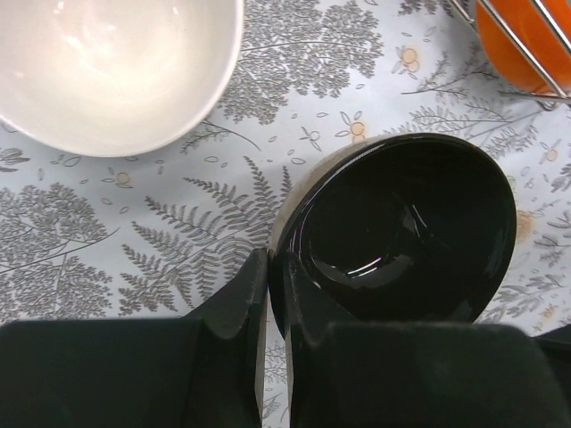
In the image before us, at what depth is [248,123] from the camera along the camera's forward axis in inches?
9.19

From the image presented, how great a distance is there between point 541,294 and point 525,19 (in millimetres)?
238

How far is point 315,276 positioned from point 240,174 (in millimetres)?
95

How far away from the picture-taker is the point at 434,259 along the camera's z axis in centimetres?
17.7

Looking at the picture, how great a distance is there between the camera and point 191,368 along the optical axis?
0.04 metres

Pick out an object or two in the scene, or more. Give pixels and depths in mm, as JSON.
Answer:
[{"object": "glossy black bowl", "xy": [410, 224], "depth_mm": 180}, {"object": "orange bowl", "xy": [526, 37], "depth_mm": 200}, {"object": "white bowl", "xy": [117, 62], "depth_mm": 191}]

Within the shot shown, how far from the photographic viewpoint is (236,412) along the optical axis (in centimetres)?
7.3

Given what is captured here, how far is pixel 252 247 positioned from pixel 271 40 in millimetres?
140

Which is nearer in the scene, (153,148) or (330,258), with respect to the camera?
(153,148)

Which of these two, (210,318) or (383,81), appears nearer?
(210,318)

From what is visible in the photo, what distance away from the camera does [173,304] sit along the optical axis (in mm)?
255

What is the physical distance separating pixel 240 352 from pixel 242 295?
0.03 metres

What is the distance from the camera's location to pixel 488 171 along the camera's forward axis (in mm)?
138

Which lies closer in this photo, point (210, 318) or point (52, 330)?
point (52, 330)

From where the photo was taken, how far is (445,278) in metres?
0.17

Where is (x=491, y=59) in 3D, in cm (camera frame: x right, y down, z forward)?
(13.6, -10.1, 22.0)

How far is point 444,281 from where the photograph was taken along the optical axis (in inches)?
6.87

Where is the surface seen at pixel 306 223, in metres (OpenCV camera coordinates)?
(0.014, 0.003, 0.179)
